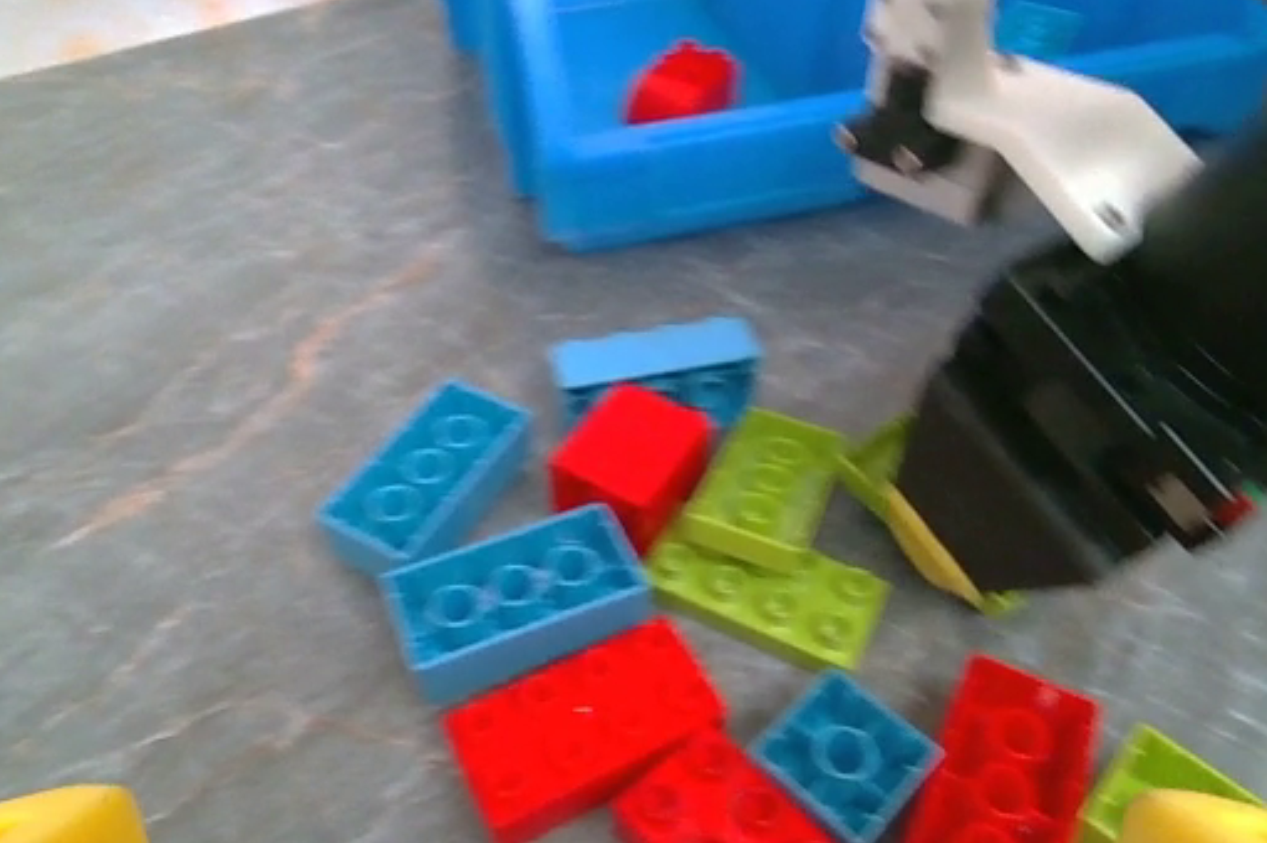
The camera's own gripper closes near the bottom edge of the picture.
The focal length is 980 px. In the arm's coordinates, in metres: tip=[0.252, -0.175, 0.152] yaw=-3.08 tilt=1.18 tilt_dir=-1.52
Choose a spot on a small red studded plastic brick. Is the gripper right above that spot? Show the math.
Small red studded plastic brick: at (707, 819)
Spot straight below the gripper: below the image
Error right in the image ≈ 0.020 m
Error up in the image ≈ 0.053 m
Image right, in the arm's axes = (cos(yaw), sin(yaw)) = (cos(-3.08), sin(-3.08)) = (-0.998, -0.062)
Image up, in the arm's axes = (-sin(yaw), cos(yaw)) = (0.062, -0.998)
Move = error right × image right + error up × image up = 0.020 × (-0.998, -0.062) + 0.053 × (0.062, -0.998) = (-0.017, -0.054) m
Target = tip + move = (0.252, -0.175) + (-0.017, -0.054) = (0.235, -0.229) m
Length of the move = √((-0.017)² + (-0.054)²) = 0.057 m
Lined up (within 0.02 m)? 0.057 ≥ 0.02, so no
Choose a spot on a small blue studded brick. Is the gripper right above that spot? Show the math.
Small blue studded brick: at (459, 452)
Spot straight below the gripper: below the image
Error right in the image ≈ -0.047 m
Error up in the image ≈ 0.162 m
Image right, in the arm's axes = (cos(yaw), sin(yaw)) = (cos(-3.08), sin(-3.08)) = (-0.998, -0.062)
Image up, in the arm's axes = (-sin(yaw), cos(yaw)) = (0.062, -0.998)
Move = error right × image right + error up × image up = -0.047 × (-0.998, -0.062) + 0.162 × (0.062, -0.998) = (0.057, -0.159) m
Target = tip + move = (0.252, -0.175) + (0.057, -0.159) = (0.309, -0.334) m
Length of the move = √(0.057² + (-0.159)²) = 0.169 m
Lined up (within 0.02 m)? 0.169 ≥ 0.02, so no
